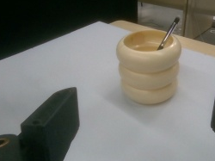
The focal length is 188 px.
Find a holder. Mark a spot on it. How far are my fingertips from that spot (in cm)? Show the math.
Where the fingertips would meet: pixel (142, 96), depth ≈ 11.2 cm
Holder: pixel (149, 68), depth ≈ 27.0 cm
Forward = object depth - fingertip depth = 27.0 - 11.2 = 15.8 cm
Right of the fingertips ≈ 2.2 cm
Down from the fingertips ≈ -3.0 cm
Total distance = √(forward² + right² + down²) = √(15.8² + 2.2² + (-3.0)²) = 16.2 cm
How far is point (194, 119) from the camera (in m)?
0.292
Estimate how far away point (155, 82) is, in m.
0.286
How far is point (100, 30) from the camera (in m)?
0.593
